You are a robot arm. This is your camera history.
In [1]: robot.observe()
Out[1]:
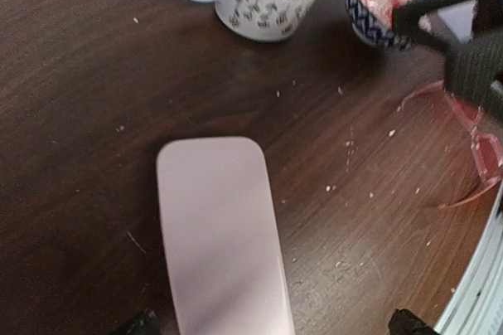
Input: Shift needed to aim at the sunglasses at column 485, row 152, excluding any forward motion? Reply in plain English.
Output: The move is 11.0 in to the right and 0.2 in up.
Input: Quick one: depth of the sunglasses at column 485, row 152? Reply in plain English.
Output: 11.6 in from the camera.
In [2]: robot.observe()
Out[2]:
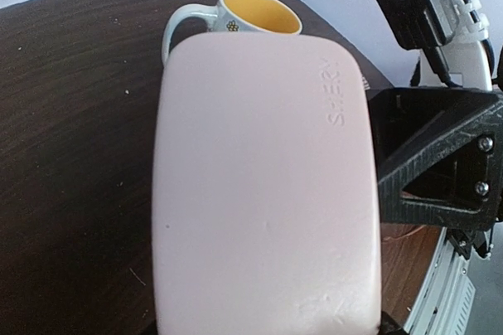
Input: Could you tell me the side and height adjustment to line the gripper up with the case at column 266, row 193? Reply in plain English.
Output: Go 0.1 in to the left and 2.1 in up.
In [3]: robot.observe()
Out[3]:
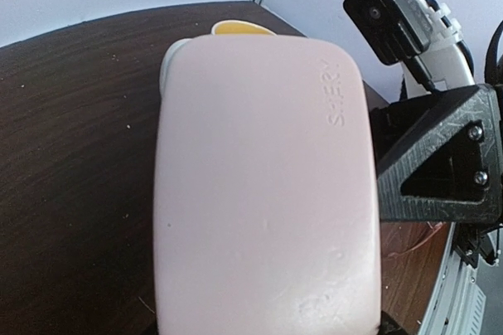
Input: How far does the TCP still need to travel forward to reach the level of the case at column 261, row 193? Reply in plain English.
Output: Around 0.2 in to go.
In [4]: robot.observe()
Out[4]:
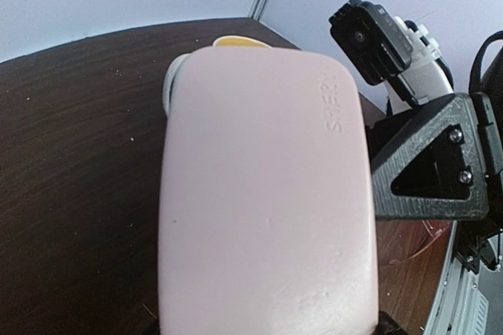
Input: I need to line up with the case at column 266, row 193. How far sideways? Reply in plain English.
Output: From here, 0.1 in to the left.
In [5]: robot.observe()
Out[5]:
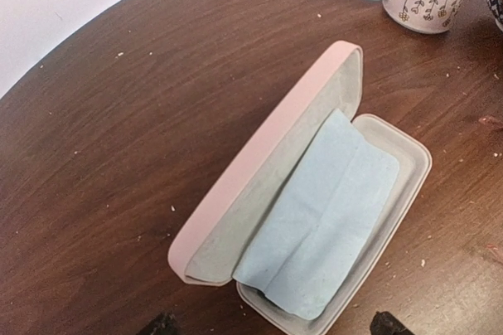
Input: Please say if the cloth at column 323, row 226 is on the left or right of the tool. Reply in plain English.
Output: The answer is right.
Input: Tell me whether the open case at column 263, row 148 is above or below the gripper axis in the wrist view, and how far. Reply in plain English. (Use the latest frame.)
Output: Estimate: 1.9 in up.
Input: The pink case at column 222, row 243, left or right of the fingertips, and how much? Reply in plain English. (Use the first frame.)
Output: Looks like 1.2 in to the left.
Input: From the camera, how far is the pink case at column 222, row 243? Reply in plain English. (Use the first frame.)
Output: Looks like 6.2 in.
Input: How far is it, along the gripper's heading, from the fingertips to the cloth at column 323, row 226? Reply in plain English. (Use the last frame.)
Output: Approx. 3.6 in.
